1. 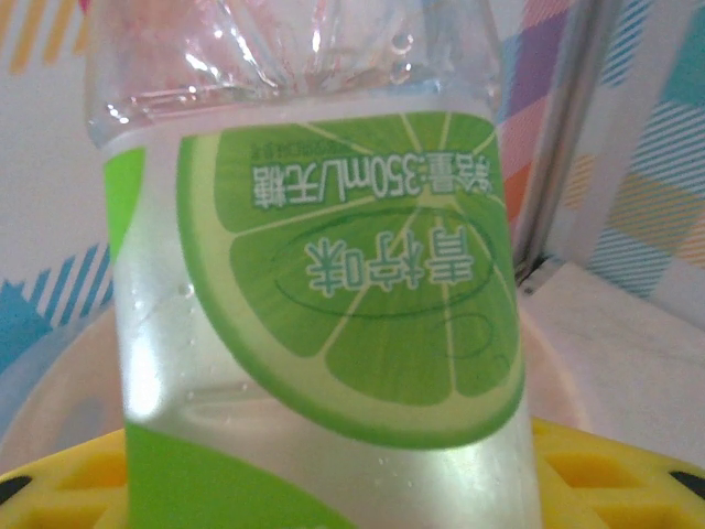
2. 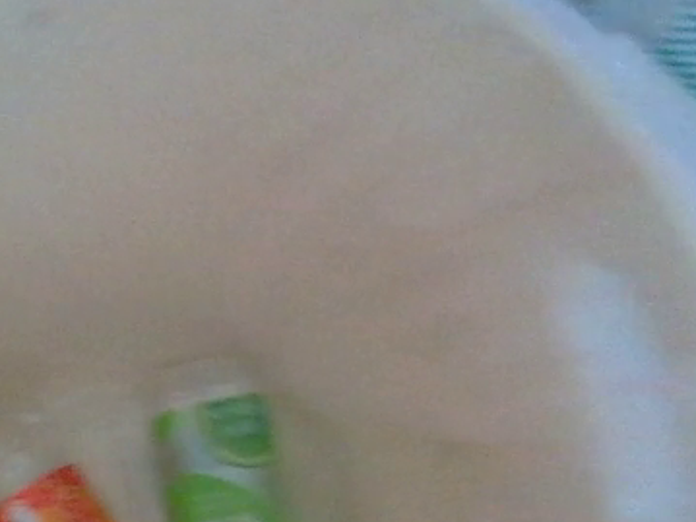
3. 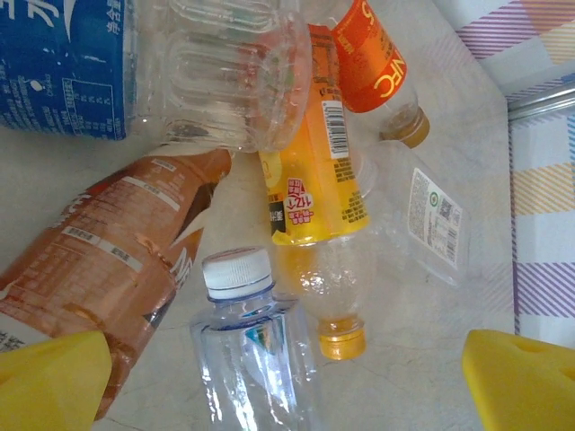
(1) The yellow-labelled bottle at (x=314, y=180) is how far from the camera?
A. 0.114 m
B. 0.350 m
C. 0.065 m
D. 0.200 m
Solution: D
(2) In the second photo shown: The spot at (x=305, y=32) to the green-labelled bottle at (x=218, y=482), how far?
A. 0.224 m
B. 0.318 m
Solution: A
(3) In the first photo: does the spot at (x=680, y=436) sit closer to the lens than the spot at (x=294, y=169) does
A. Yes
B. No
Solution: B
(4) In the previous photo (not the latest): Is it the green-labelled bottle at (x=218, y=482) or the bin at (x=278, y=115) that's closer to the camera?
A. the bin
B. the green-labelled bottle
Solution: A
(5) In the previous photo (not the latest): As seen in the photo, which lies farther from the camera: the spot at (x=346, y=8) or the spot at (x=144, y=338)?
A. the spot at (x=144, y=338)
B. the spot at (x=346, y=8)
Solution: A
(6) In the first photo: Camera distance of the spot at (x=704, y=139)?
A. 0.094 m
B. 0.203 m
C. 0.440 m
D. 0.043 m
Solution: C
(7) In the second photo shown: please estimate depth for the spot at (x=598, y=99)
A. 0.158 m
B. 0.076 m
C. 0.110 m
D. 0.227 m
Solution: A
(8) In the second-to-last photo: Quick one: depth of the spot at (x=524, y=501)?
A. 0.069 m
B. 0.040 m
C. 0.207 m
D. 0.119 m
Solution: C
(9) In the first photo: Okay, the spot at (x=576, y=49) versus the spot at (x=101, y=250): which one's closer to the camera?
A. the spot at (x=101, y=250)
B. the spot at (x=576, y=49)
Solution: A
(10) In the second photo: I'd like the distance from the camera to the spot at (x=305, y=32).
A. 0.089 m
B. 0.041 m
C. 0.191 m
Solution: C
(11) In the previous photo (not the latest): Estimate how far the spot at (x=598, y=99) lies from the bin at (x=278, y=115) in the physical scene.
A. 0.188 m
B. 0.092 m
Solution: B
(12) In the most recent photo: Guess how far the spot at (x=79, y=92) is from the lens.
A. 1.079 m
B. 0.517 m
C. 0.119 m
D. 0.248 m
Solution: C
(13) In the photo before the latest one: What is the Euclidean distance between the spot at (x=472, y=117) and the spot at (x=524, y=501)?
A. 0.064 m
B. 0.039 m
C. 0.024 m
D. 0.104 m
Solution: D
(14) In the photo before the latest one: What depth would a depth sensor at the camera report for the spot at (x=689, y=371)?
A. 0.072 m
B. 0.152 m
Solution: B
